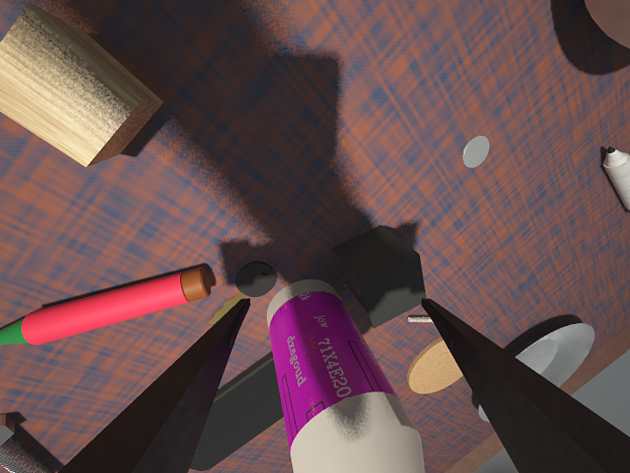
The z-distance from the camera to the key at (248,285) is 176 mm.
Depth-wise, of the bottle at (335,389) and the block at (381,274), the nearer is the bottle.
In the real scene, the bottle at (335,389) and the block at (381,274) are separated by 65 mm, point to point.
